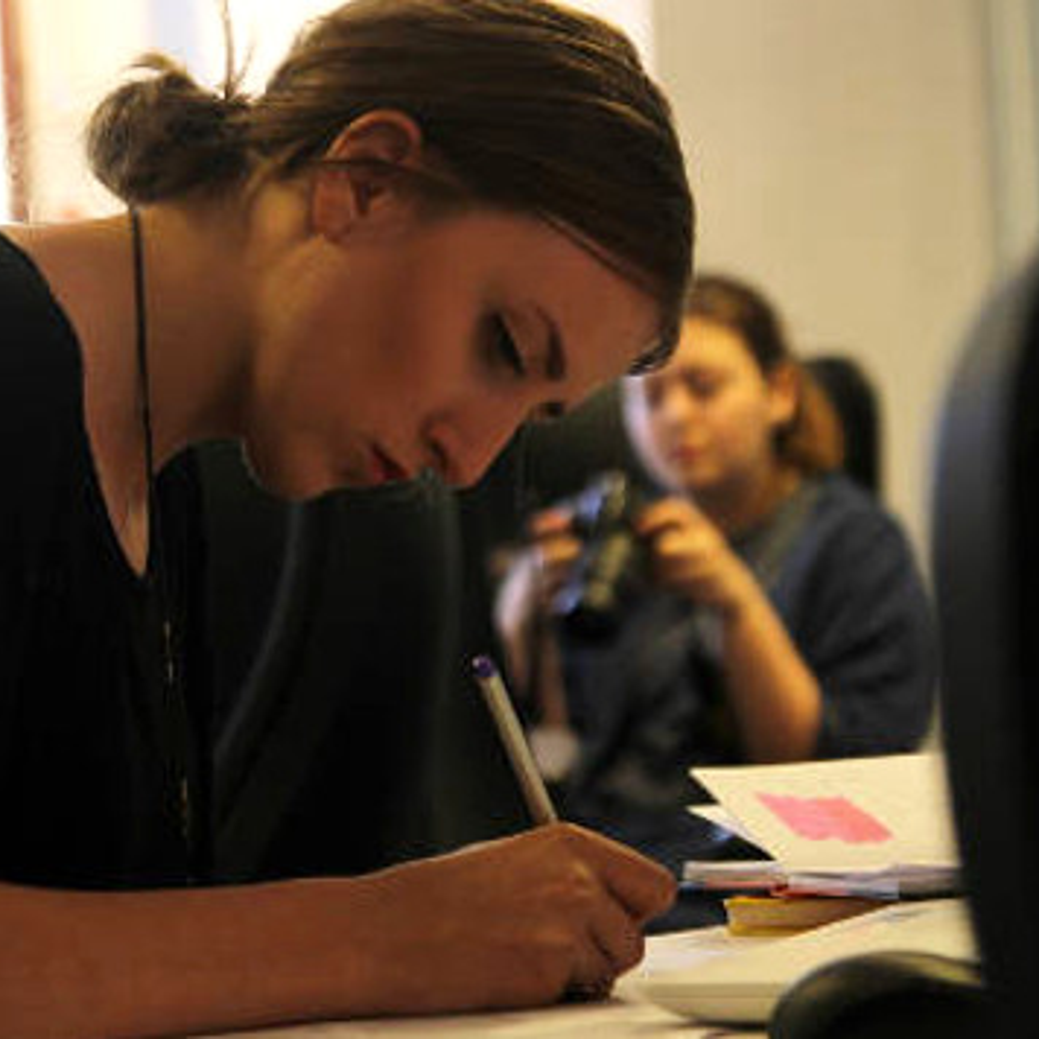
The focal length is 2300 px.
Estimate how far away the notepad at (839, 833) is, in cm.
118.8
